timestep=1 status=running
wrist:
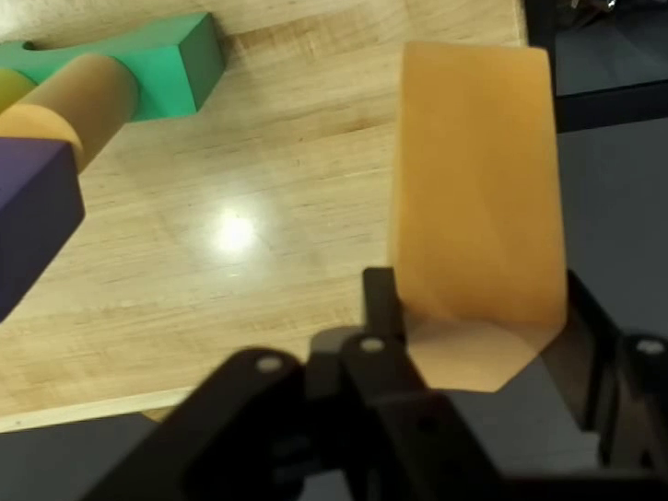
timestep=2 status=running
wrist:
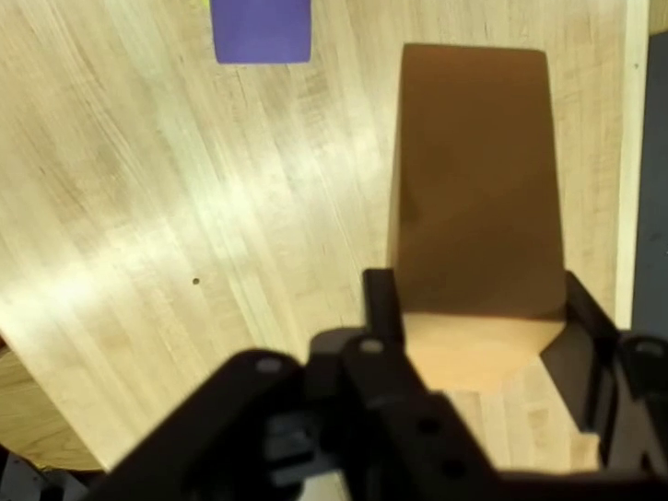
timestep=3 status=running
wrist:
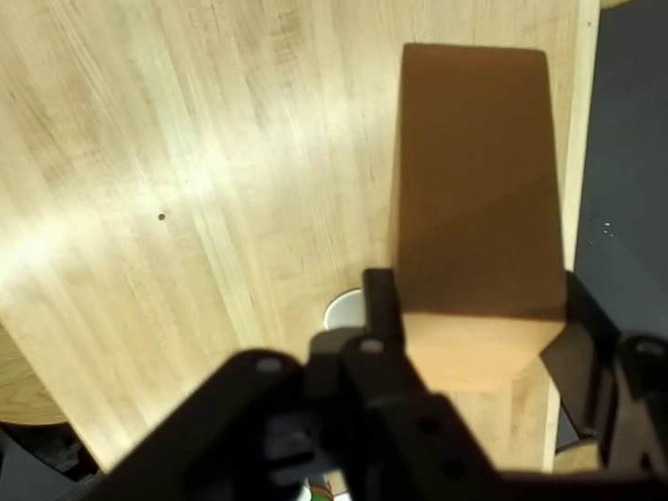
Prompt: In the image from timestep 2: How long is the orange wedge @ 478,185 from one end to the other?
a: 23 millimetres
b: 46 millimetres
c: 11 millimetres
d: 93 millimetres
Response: d: 93 millimetres

